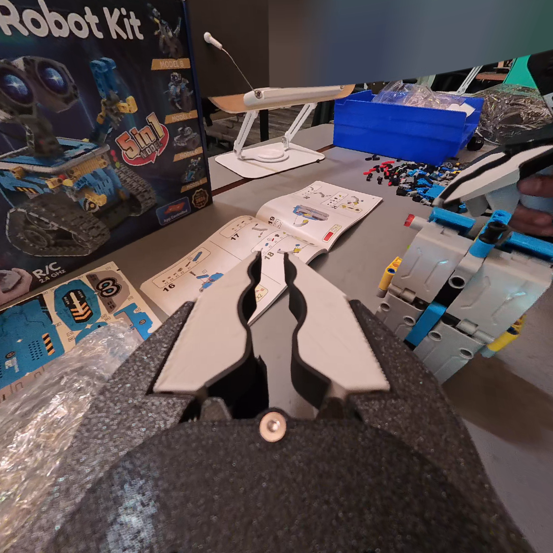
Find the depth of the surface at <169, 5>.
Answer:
Approx. 221 millimetres
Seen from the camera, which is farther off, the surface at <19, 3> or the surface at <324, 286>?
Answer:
The surface at <19, 3>
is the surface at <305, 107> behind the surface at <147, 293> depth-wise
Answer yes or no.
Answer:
Yes
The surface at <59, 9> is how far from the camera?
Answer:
Approx. 173 millimetres
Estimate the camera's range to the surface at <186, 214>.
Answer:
Approx. 357 millimetres
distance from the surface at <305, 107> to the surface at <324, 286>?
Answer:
Approx. 537 millimetres
